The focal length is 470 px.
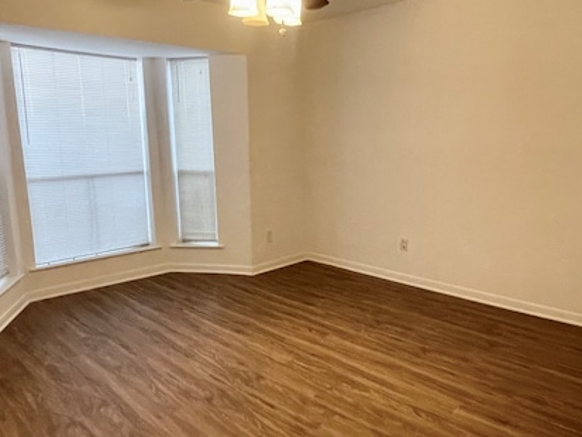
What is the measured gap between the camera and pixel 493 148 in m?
3.56

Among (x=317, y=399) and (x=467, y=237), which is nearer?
(x=317, y=399)

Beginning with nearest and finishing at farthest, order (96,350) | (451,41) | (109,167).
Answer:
(96,350) → (451,41) → (109,167)

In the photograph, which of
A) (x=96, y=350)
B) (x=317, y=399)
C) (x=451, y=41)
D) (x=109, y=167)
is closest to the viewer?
(x=317, y=399)

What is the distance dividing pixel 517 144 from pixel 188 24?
2.78m

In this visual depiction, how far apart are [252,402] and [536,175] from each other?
2522 millimetres

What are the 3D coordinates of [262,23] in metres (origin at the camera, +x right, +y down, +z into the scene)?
(-0.16, -1.11, 2.67)

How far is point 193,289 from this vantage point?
167 inches

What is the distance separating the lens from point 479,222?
146 inches

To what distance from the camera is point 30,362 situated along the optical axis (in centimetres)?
292

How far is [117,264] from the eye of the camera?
14.7 ft

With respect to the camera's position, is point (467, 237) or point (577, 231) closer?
point (577, 231)

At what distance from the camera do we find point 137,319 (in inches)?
141

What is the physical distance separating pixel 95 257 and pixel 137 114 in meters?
1.39

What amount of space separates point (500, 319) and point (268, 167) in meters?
2.50

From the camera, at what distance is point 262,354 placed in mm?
2966

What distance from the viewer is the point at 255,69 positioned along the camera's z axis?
4.40 metres

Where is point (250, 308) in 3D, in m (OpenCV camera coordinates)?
(-0.33, 0.72, 3.77)

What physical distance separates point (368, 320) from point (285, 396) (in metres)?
1.18

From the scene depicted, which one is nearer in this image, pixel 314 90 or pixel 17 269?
pixel 17 269

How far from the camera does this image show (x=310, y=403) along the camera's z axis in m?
2.41

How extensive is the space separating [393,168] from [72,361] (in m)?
2.95

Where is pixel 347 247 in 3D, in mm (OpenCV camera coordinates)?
(579, 296, 4770)
